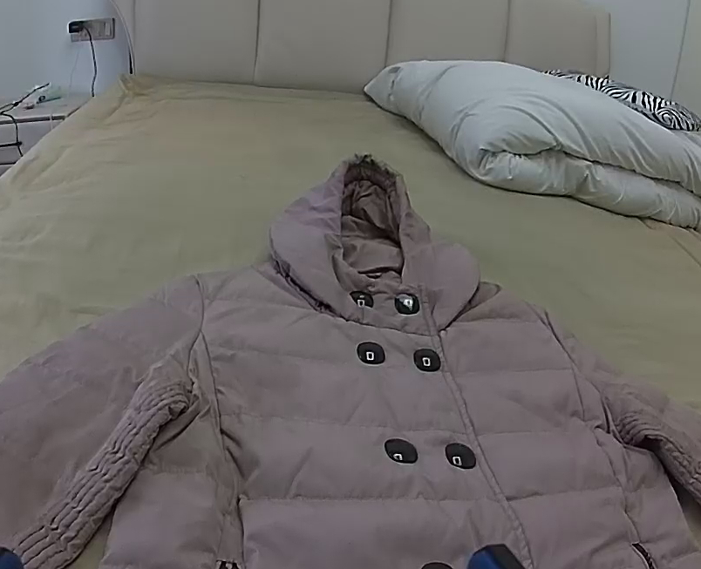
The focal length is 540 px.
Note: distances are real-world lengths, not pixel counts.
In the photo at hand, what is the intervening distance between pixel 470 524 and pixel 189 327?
0.255 metres

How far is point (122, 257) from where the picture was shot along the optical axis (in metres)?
0.556

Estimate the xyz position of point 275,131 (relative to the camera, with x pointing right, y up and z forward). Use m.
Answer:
(-0.156, 0.349, 1.167)

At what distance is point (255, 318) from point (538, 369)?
0.249 meters

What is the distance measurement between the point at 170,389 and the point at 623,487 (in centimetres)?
33.8

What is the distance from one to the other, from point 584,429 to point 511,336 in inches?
5.02

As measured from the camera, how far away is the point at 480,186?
1.069 meters

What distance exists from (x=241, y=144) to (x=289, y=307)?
653 millimetres

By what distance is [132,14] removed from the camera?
152.6 cm

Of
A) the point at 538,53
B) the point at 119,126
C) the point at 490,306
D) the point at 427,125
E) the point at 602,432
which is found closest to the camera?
the point at 602,432

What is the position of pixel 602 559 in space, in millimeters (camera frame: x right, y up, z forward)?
(175, -166, 291)

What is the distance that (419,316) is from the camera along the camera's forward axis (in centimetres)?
50.8

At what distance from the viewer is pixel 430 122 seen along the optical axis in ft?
4.154

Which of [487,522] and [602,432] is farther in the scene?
[602,432]

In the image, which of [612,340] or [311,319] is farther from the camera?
[612,340]

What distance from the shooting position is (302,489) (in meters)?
0.305

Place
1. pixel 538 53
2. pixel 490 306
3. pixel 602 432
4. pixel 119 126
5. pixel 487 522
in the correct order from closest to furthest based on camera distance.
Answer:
pixel 487 522 < pixel 602 432 < pixel 490 306 < pixel 119 126 < pixel 538 53

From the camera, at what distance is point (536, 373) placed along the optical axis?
443 mm

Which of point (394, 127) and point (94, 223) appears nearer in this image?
point (94, 223)

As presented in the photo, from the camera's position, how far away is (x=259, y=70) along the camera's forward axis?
163.7cm

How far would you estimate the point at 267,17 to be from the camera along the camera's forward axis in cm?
156.5

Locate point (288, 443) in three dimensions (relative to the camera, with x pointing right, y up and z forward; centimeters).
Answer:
(-3.9, -10.1, 33.1)

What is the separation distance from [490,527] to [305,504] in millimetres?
120
